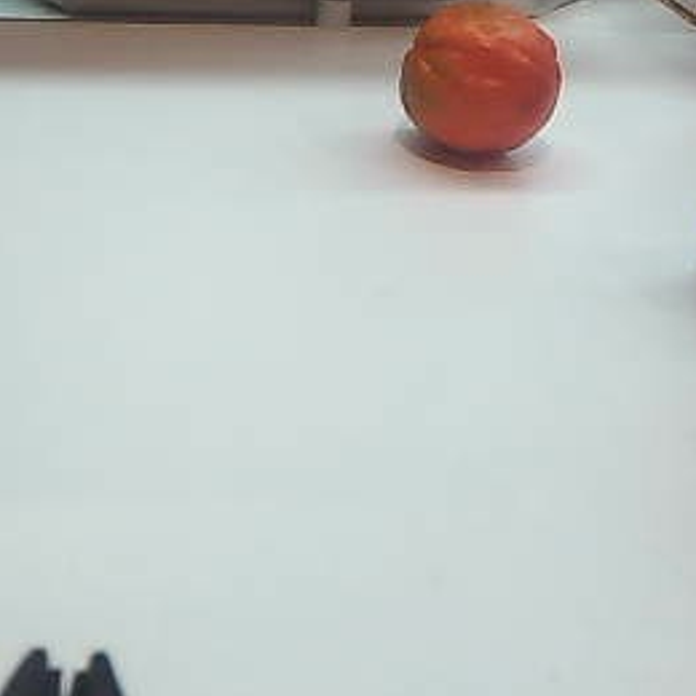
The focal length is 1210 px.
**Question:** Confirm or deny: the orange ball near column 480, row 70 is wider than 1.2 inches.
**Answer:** Yes.

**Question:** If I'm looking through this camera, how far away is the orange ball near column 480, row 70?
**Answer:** 22.7 inches from the camera.

